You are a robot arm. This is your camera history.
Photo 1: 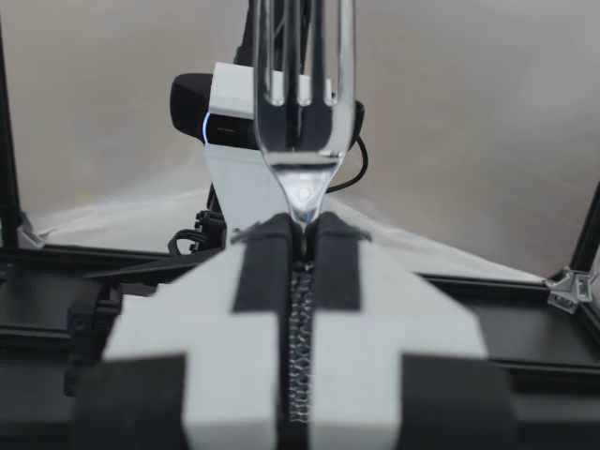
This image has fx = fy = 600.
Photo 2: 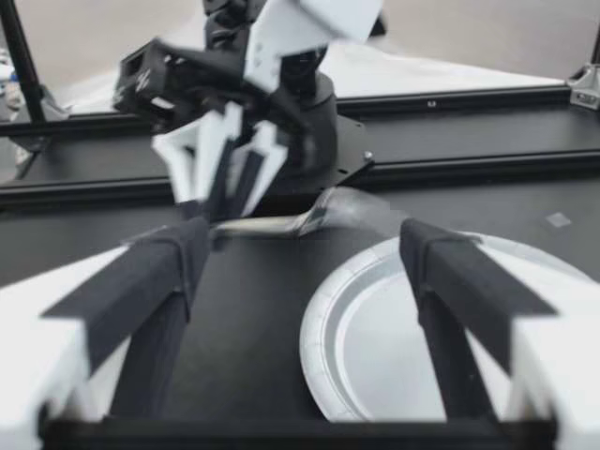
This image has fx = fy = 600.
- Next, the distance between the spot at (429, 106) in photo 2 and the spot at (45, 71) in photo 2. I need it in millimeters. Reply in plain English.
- Between the spot at (429, 106) in photo 2 and the spot at (45, 71) in photo 2, the distance is 508 mm.
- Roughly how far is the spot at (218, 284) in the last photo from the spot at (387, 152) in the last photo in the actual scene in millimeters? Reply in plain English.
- The real-world distance between the spot at (218, 284) in the last photo and the spot at (387, 152) in the last photo is approximately 288 mm.
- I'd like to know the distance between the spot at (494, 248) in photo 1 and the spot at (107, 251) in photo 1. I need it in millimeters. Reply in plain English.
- From the spot at (494, 248) in photo 1 to the spot at (107, 251) in photo 1 it is 551 mm.
